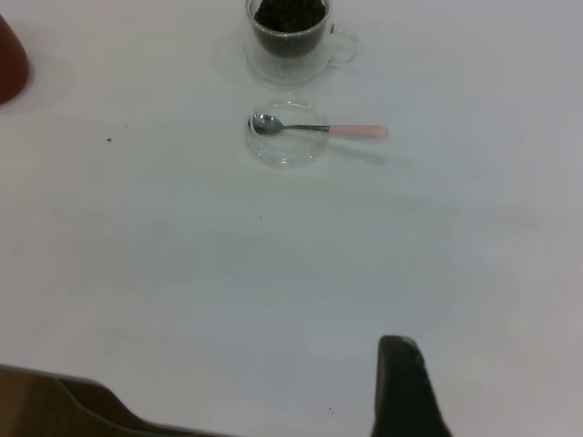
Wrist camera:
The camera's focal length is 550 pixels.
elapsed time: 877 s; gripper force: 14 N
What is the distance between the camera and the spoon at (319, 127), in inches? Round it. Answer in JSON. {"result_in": 23}
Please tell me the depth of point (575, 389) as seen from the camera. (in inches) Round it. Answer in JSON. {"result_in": 18}
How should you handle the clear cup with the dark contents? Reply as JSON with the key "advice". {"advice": "Grip it gently and keep it upright so that it doesn't break or spill."}
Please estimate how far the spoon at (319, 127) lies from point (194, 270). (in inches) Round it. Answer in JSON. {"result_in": 8}
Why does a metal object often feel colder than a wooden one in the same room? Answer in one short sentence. Metal conducts heat away from your skin faster than wood does.
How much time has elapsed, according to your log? 877 s
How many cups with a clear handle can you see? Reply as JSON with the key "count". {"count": 1}
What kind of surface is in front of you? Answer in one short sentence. It is a plain, pale, flat tabletop.
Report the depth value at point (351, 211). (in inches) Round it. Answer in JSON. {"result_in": 21}
